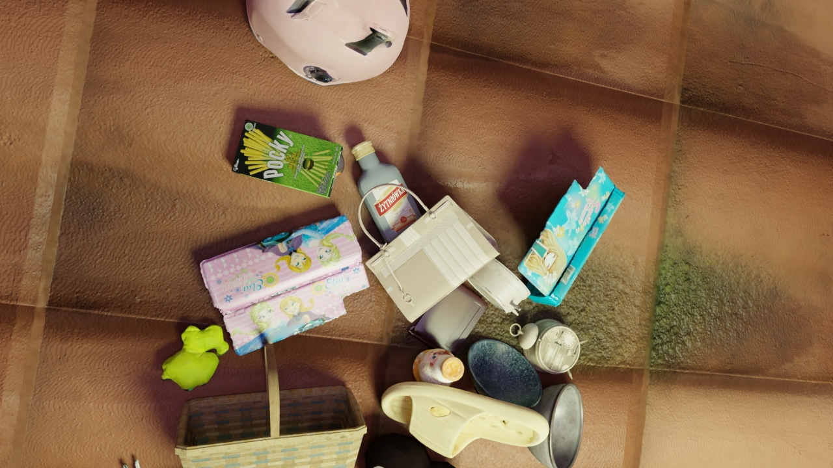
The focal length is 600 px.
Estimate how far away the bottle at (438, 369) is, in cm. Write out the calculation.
Opposite edges: (412, 367), (464, 367)
Real size ≈ 8.1 cm
Apparent size = 464 - 412 = 52 px
Depth = focal length * real size / apparent size = 600 * 8.1 / 52 = 93.5 cm
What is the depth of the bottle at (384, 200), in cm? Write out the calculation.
Opposite edges: (359, 143), (404, 229)
Real size ≈ 15.5 cm
Apparent size = sqrt((404 - 359)^2 + (229 - 143)^2) = 97 px
Depth = focal length * real size / apparent size = 600 * 15.5 / 97 = 95.9 cm
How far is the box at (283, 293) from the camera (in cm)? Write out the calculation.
Opposite edges: (214, 306), (361, 248)
Real size ≈ 23.8 cm
Apparent size = sqrt((361 - 214)^2 + (306 - 248)^2) = 158 px
Depth = focal length * real size / apparent size = 600 * 23.8 / 158 = 90.4 cm
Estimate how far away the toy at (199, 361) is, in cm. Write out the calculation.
Opposite edges: (219, 325), (180, 387)
Real size ≈ 10.7 cm
Apparent size = sqrt((219 - 180)^2 + (387 - 325)^2) = 73 px
Depth = focal length * real size / apparent size = 600 * 10.7 / 73 = 87.9 cm
